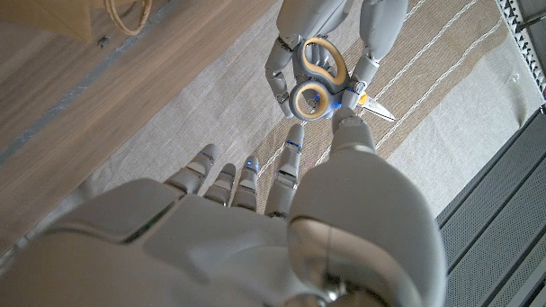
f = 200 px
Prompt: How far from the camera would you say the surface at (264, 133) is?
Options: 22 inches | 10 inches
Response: 22 inches

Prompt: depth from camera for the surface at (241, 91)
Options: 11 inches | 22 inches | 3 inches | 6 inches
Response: 22 inches

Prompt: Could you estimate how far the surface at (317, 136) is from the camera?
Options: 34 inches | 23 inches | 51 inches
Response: 23 inches

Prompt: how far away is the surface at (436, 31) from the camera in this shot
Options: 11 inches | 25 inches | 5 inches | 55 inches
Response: 25 inches

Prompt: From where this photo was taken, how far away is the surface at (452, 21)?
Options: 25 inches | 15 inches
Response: 25 inches

